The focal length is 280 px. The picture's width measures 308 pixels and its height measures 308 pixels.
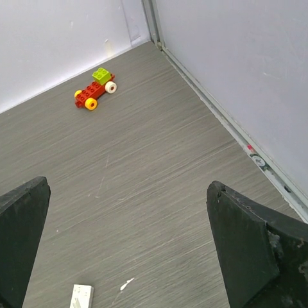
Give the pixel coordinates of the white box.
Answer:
[80, 297]

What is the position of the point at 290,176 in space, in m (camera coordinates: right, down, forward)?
(0.226, 0.038, 0.480)

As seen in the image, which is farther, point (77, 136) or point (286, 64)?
point (77, 136)

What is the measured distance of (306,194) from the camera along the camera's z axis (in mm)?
458

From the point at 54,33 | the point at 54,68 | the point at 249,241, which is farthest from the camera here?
the point at 54,68

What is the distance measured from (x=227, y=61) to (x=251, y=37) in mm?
90

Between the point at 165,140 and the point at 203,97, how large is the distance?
0.138 m

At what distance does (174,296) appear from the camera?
1.330ft

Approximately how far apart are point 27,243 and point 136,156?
444 millimetres

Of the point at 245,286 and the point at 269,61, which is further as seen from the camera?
the point at 269,61

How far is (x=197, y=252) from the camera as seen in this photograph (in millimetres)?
433

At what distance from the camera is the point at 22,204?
110 mm

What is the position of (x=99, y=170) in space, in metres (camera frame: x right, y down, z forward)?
(-0.111, 0.034, 0.555)

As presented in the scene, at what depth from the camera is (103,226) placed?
0.486 meters

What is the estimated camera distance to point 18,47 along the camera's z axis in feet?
2.151

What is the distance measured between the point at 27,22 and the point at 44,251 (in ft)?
1.690

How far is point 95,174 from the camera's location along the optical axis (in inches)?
21.77

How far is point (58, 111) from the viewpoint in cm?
68.4
